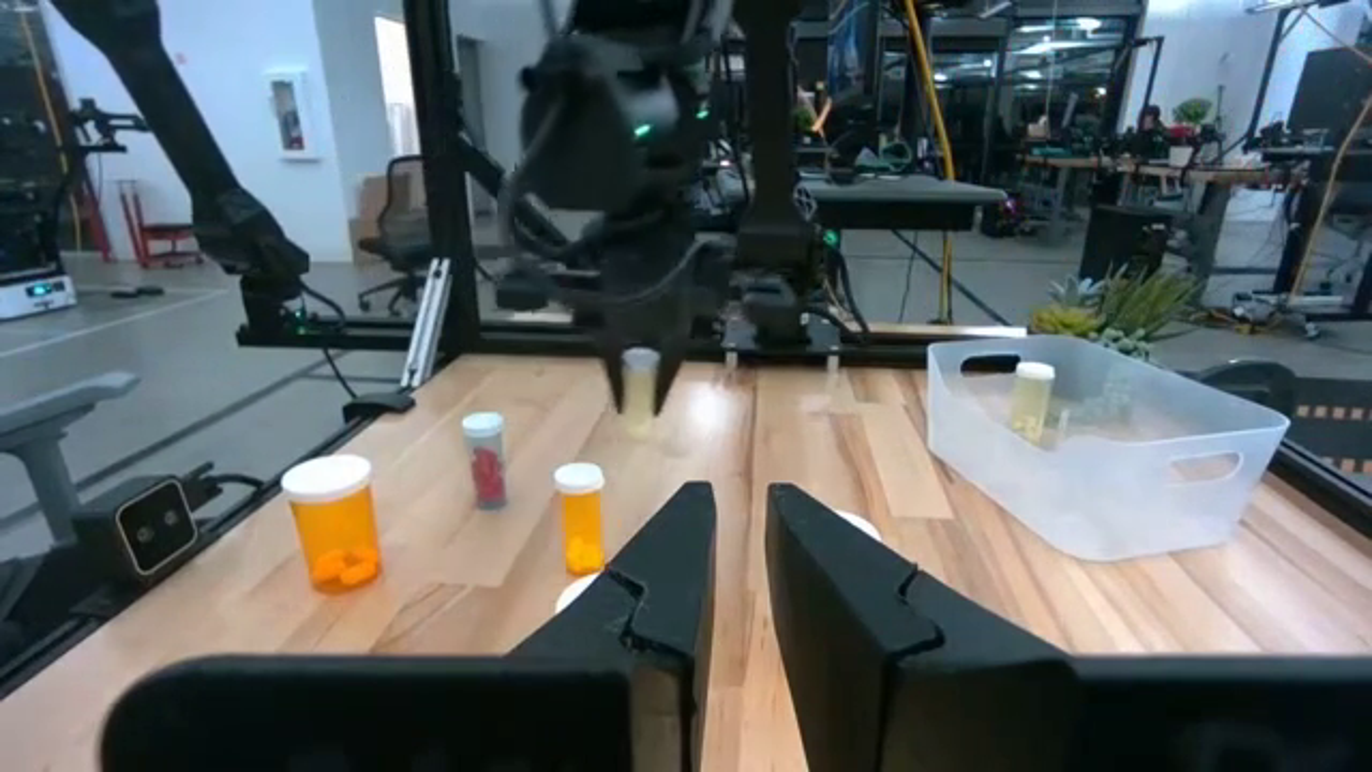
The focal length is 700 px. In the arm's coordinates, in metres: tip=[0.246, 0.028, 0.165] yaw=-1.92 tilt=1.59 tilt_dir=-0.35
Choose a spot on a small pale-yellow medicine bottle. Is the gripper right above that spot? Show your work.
Small pale-yellow medicine bottle: at (637, 384)
Spot straight below the gripper: below the image
Offset right in the image ~ -0.041 m
Offset up in the image ~ 0.341 m
Image right, in the arm's axes = (cos(yaw), sin(yaw)) = (cos(-1.92), sin(-1.92)) = (-0.342, -0.940)
Image up, in the arm's axes = (-sin(yaw), cos(yaw)) = (0.940, -0.342)
Move = offset right * image right + offset up * image up = -0.041 * (-0.342, -0.940) + 0.341 * (0.940, -0.342) = (0.335, -0.078) m
Target = tip + move = (0.246, 0.028) + (0.335, -0.078) = (0.581, -0.050) m
Distance to move = sqrt(0.335**2 + (-0.078)**2) = 0.344 m
Lined up (within 0.02 m)? 0.344 >= 0.02, so no
